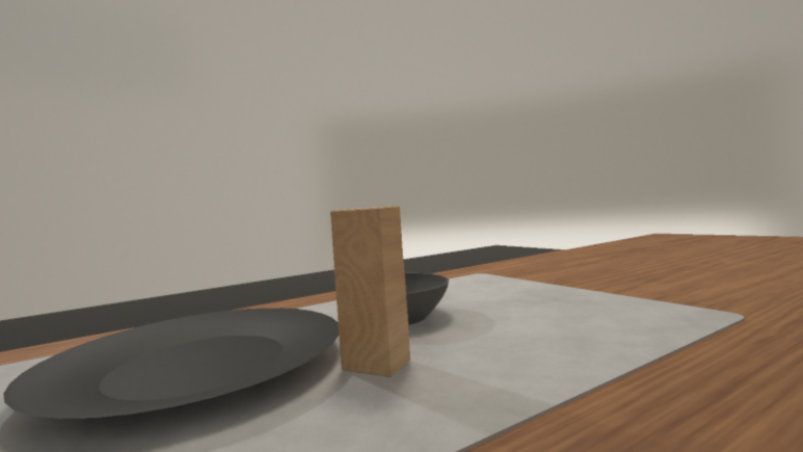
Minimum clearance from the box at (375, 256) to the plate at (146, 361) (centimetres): 0.7
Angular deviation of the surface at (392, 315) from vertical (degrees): 0
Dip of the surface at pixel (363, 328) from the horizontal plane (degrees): 90
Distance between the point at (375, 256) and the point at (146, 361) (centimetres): 21.0
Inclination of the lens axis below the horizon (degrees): 3
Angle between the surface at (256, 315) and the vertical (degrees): 75
